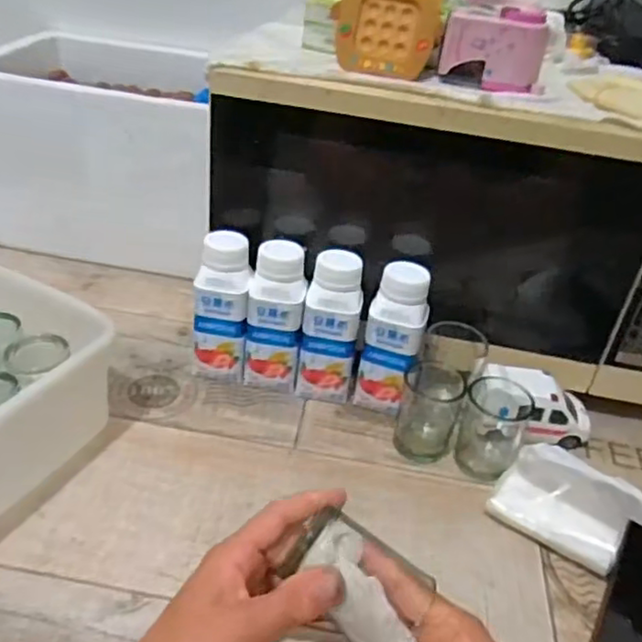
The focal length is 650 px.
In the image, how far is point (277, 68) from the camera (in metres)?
0.503

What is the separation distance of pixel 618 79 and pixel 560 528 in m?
0.383

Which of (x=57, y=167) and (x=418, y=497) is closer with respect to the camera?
(x=418, y=497)

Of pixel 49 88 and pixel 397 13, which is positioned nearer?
pixel 397 13

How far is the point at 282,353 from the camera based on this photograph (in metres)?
0.589

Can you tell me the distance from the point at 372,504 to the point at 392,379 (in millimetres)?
114

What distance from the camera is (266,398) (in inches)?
23.74

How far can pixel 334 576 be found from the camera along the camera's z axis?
1.068ft

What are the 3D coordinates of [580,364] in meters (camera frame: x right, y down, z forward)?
(0.235, 0.040, 0.589)

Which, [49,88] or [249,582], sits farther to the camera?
[49,88]

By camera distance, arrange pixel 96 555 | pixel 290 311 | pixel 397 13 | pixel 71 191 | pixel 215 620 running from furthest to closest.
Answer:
pixel 71 191 > pixel 290 311 > pixel 397 13 > pixel 96 555 > pixel 215 620

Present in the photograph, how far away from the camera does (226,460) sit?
1.757 ft

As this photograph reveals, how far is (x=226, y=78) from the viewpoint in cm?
50.7

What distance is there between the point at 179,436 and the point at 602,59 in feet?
1.756

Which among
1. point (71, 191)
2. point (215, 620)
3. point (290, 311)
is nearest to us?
point (215, 620)

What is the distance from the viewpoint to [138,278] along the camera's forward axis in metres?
0.738

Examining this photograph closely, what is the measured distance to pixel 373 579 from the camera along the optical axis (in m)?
0.340

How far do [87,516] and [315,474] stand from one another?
6.83 inches

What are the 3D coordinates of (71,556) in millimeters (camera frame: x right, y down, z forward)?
(-171, 162, 452)

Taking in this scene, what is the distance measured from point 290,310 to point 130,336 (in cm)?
19.4

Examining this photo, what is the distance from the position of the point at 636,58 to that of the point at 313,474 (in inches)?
19.89

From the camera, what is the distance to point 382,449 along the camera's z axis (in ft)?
1.843

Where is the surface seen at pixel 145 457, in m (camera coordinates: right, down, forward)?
(-0.143, 0.111, 0.531)
